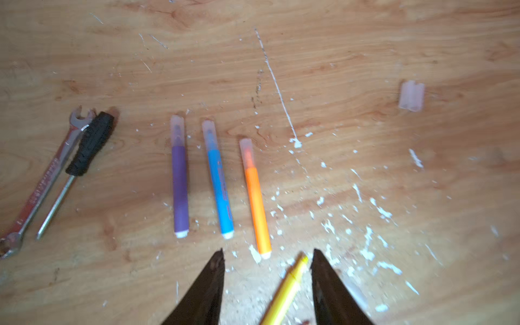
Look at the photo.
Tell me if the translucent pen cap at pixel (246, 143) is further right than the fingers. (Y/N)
N
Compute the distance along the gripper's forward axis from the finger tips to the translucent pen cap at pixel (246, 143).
around 15.5 centimetres
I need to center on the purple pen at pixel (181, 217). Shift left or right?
left
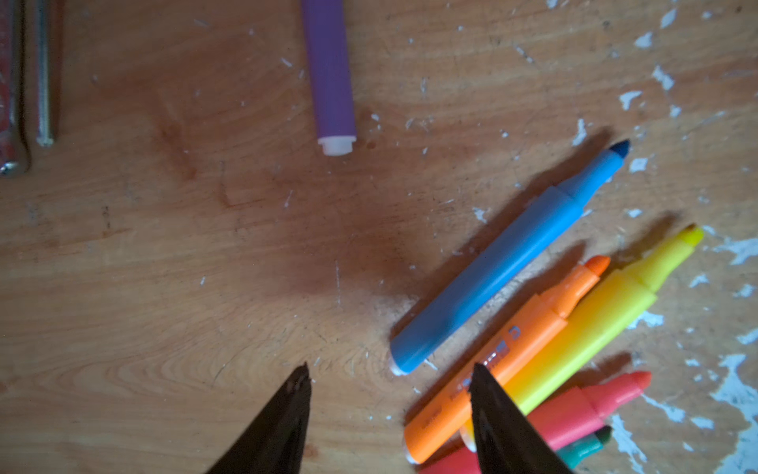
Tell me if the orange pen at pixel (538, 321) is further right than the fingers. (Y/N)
Y
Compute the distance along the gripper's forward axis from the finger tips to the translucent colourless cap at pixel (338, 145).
around 4.4 centimetres
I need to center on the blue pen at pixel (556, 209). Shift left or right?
right
